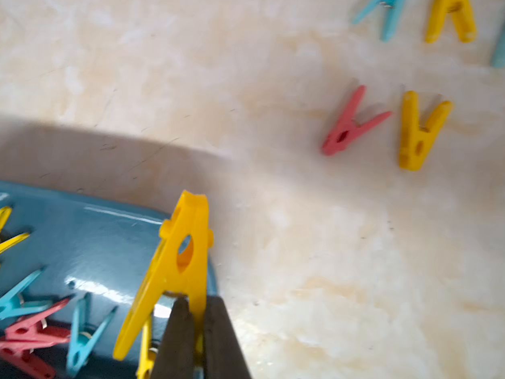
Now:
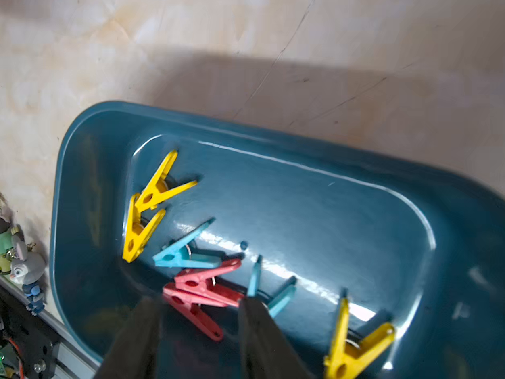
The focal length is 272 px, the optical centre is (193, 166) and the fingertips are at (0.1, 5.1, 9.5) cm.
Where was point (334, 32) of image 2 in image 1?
[129, 114]
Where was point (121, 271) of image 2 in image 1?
out of view
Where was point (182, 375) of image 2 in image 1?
out of view
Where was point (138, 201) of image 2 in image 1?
out of view
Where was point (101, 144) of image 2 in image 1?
out of view
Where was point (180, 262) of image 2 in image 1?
[11, 311]
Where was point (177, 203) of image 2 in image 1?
[10, 255]
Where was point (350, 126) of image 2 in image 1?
[144, 180]
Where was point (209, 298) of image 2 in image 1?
[39, 341]
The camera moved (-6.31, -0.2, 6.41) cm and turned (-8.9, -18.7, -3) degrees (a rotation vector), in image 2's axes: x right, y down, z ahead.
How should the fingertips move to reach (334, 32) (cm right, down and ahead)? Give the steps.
Same point in image 1: (129, 114)
Lens distortion: small
With the camera's turn undone = (129, 114) rotated by (8.9, 18.7, 3) degrees = (222, 69)
Shift in x = 222 - 334 = -112 px
Pixels from centre = 222 - 193 = 29 px
Depth = (focal length × move right - pixels from centre × move ahead) / shift = (272 × (-6.31) - 29 × 6.41) / (-112) = (-1716.32 - 185.89) / (-112) = -1902.21 / (-112) = 17.0 cm
Right of the camera ≈ 8.8 cm
Down from the camera ≈ -7.9 cm
From the fingertips = (right, down, depth) - fingertips = (8.8, -7.9, 17.0) - (0.1, 5.1, 9.5) = (8.7, -13.0, 7.5) cm
Is that point where the fingertips would close? no
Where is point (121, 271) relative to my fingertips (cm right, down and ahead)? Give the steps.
Same point in image 1: out of view, so can't triangulate
Estimated depth ≈ 24.4 cm
Right of the camera ≈ -6.5 cm
Down from the camera ≈ 8.8 cm
From the fingertips = (right, down, depth) - fingertips = (-6.5, 8.8, 24.4) - (0.1, 5.1, 9.5) = (-6.6, 3.7, 14.9) cm
Is that point where the fingertips would close? no
